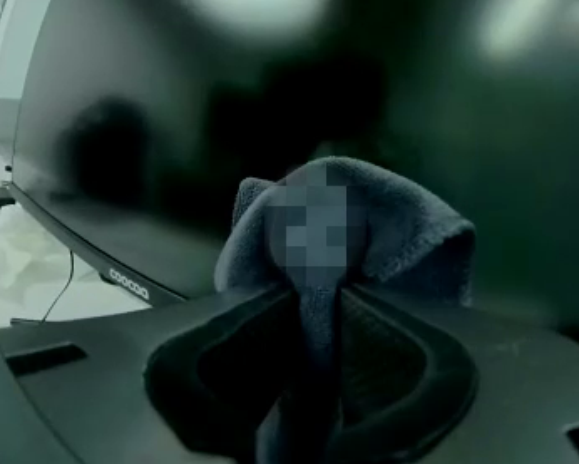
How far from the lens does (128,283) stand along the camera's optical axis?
0.201 meters

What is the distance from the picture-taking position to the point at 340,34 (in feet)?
0.307

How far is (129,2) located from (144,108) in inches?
3.70

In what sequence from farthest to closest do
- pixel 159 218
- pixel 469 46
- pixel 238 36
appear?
1. pixel 159 218
2. pixel 238 36
3. pixel 469 46

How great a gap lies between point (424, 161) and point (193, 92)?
0.433 ft

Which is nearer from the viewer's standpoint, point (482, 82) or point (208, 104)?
point (482, 82)

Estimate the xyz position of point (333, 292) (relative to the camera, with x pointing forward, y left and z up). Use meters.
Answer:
(0.099, -0.016, -0.023)

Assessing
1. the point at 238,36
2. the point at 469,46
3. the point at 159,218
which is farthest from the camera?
the point at 159,218

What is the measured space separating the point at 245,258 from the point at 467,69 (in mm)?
134

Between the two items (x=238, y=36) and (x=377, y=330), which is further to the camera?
(x=238, y=36)

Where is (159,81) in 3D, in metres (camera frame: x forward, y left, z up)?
(0.134, 0.087, 0.090)

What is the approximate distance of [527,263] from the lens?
4.06 inches

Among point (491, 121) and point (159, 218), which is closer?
point (491, 121)

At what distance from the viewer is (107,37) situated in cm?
14.1

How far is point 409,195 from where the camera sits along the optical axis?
0.306ft

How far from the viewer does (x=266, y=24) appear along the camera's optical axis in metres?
0.103

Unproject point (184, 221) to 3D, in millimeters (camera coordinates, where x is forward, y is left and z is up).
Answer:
(158, 65, 4)

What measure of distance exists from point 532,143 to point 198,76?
18.3 cm

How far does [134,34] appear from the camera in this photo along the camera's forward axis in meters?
0.131

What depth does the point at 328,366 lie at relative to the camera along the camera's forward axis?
0.112 meters

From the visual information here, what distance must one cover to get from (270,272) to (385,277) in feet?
0.157

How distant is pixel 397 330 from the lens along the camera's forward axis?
0.071 meters

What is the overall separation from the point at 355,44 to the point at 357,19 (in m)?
0.014
